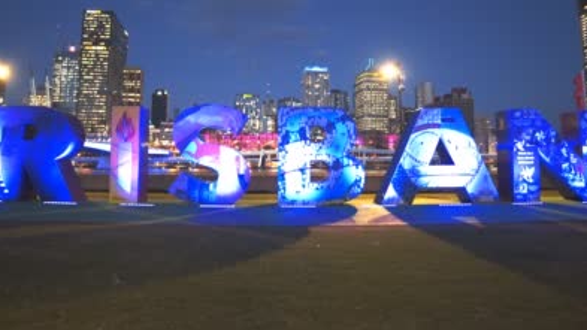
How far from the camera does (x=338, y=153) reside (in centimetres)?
1339

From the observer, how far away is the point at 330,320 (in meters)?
3.88

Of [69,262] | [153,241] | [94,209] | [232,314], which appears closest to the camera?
[232,314]

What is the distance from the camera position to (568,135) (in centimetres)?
1537

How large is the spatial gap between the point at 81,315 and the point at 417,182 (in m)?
11.8

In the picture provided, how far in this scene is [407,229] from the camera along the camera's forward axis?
364 inches

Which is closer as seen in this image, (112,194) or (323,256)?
(323,256)

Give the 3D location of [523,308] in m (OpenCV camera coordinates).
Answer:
(2.35, 1.45, 4.19)

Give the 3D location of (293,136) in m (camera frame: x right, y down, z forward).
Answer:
(-0.01, -0.99, 13.48)

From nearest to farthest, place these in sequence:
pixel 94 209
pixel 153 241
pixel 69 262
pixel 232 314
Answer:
pixel 232 314
pixel 69 262
pixel 153 241
pixel 94 209

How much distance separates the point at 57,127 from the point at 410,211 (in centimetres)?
1222

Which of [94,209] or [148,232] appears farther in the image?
[94,209]

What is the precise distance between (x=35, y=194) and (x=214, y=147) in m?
7.03

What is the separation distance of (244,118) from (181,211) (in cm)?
414

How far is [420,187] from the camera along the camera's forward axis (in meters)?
13.8

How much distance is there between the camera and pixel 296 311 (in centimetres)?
408

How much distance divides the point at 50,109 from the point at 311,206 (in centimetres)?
1016

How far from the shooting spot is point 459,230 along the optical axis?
8.98 metres

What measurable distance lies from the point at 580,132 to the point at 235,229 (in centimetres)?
1349

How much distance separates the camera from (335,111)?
14166 mm

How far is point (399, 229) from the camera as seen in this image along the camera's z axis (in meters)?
9.25

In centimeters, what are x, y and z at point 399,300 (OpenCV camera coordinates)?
(115, 147, 441)

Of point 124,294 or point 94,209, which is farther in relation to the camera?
point 94,209
